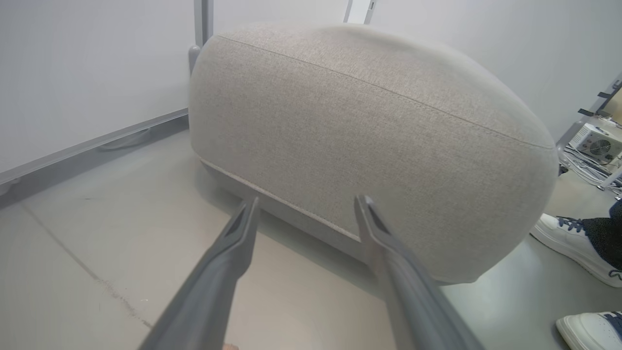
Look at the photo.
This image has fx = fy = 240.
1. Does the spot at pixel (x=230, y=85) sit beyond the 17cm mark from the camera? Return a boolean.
true
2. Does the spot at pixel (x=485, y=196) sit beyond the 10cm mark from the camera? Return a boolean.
true
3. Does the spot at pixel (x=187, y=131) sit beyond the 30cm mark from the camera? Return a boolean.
true
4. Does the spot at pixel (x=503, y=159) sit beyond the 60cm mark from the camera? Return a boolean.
false
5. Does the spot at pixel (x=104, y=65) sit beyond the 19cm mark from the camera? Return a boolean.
true
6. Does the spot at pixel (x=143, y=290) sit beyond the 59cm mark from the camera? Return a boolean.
false
